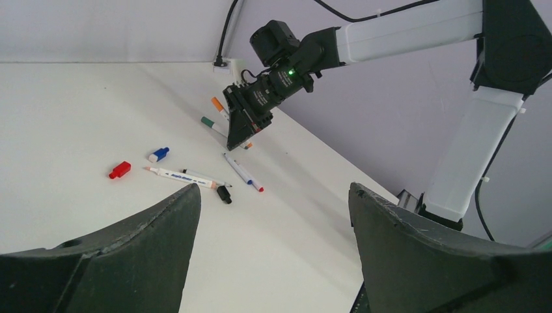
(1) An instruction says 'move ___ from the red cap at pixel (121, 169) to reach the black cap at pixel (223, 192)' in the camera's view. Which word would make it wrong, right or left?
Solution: left
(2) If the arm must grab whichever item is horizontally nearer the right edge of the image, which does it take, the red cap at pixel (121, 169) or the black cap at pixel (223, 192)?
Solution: the black cap
